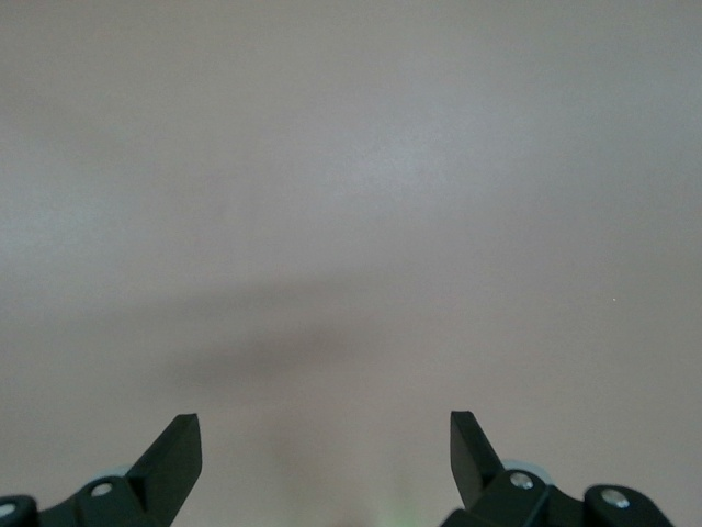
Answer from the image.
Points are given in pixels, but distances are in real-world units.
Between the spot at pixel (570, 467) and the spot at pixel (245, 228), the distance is 65.0 centimeters.
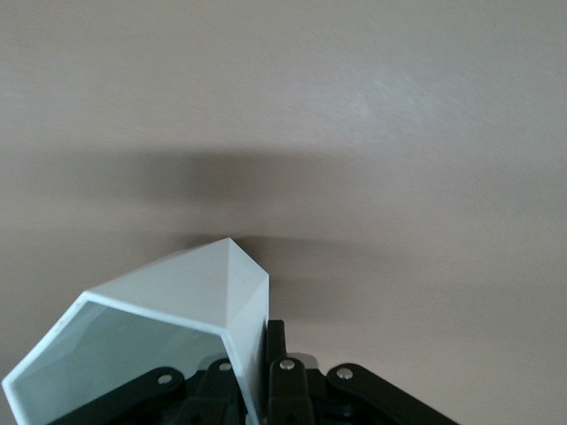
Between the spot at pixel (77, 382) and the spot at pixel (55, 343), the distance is 2.1 centimeters.
